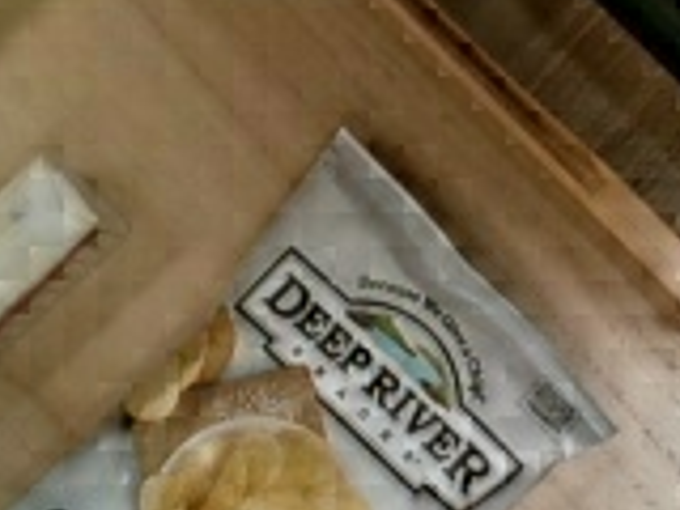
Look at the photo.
Question: Do you have the chip bag in sight?
Answer: Yes.

Question: At what distance from the camera does the point at (x=669, y=495) appear?
Answer: Around 423 mm.

Question: How far is the point at (x=533, y=325) from me, looking through this camera?
Answer: 433 mm from the camera.

